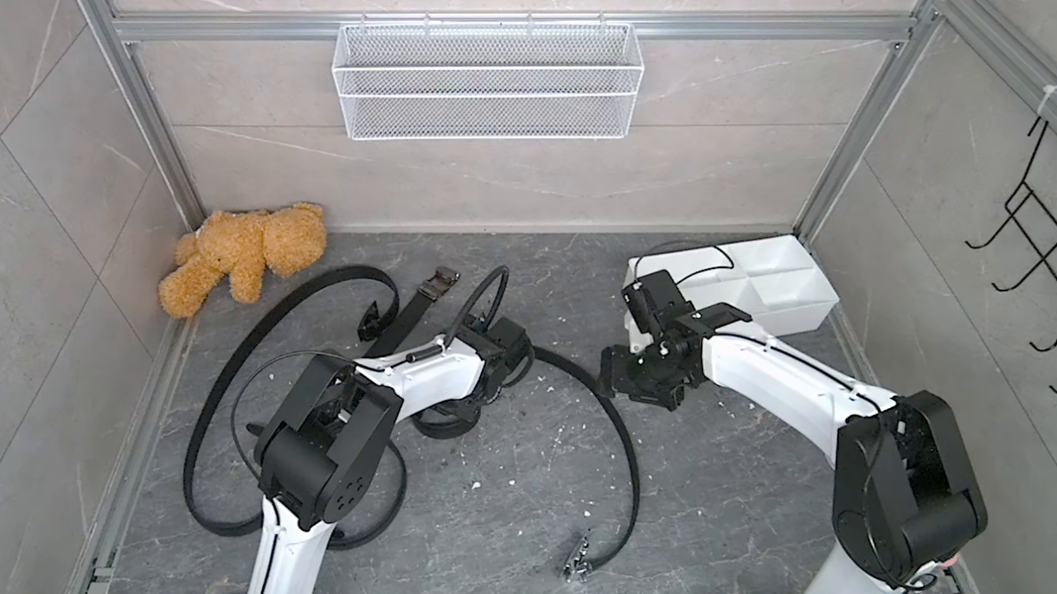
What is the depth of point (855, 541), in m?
0.506
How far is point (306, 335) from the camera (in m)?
1.080
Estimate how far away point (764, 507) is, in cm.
89.7
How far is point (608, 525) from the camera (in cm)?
87.4
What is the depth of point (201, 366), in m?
1.040
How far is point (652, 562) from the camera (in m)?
0.846
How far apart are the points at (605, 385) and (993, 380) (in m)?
0.512
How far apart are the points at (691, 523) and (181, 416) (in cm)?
77.9
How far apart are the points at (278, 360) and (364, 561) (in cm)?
43.1
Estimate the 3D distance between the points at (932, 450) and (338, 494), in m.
0.471
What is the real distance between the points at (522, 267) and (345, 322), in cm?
33.8
